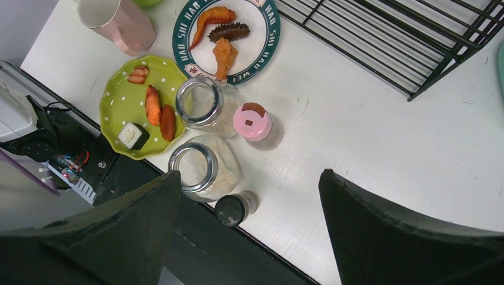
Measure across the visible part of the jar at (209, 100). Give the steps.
True span ≈ 7.0 cm
Opposite edges: (202, 129), (215, 81)
Apparent span = √((215 - 202)² + (129 - 81)²) = 50 px
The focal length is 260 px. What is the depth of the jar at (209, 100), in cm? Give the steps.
Depth = focal length · true span / apparent span = 260 · 7.0 / 50 = 36.4 cm
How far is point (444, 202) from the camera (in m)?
0.366
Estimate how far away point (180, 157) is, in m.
0.356
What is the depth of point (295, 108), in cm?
43.0
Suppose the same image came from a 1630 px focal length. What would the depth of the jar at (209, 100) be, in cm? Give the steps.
Depth = focal length · true span / apparent span = 1630 · 7.0 / 50 = 228.2 cm
